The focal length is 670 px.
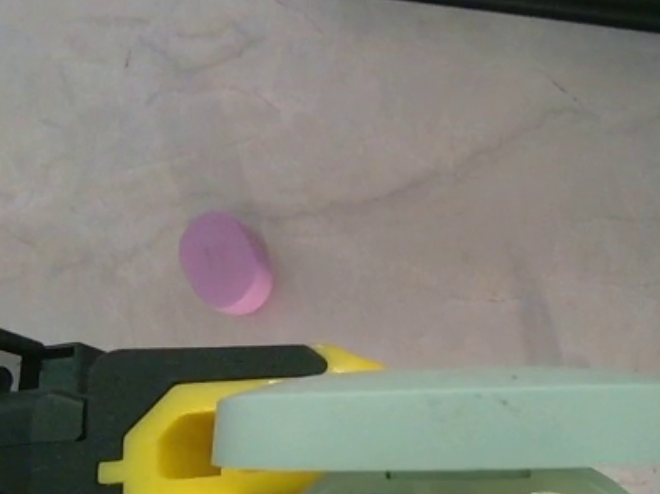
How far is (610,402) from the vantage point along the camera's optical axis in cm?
6.1

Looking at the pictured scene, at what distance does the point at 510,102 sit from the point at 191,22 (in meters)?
0.229

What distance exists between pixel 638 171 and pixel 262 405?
28.6 centimetres

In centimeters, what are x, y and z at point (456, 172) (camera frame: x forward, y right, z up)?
(34.6, 6.6, 3.8)

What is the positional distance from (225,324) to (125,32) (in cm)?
23.5

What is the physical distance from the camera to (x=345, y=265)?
13.99 inches

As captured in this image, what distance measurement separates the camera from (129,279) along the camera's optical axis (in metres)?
0.412

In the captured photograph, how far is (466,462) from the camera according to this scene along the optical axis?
0.062m

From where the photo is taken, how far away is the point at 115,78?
18.57 inches

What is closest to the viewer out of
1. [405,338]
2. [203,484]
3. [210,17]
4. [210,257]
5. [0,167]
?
[203,484]

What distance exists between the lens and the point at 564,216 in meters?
0.315

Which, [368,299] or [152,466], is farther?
[368,299]

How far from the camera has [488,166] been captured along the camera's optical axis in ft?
1.113

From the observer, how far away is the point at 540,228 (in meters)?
0.318

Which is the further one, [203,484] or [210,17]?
[210,17]

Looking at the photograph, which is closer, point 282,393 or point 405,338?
point 282,393

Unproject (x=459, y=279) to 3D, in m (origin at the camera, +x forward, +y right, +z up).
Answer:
(0.327, 0.065, -0.016)

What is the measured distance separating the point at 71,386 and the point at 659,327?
0.247 metres

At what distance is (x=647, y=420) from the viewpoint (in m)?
0.061

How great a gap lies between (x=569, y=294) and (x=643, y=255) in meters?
0.037

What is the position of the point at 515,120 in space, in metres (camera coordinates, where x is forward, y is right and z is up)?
(0.341, 0.096, 0.065)

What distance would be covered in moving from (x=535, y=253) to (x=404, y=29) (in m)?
0.157

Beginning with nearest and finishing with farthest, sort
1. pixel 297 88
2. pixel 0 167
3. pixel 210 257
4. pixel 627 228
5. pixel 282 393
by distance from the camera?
1. pixel 282 393
2. pixel 627 228
3. pixel 210 257
4. pixel 297 88
5. pixel 0 167
